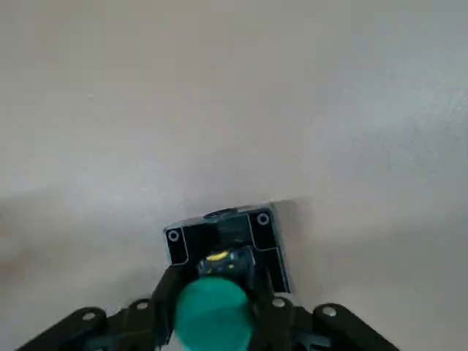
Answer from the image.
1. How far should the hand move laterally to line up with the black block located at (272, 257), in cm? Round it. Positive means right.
+3
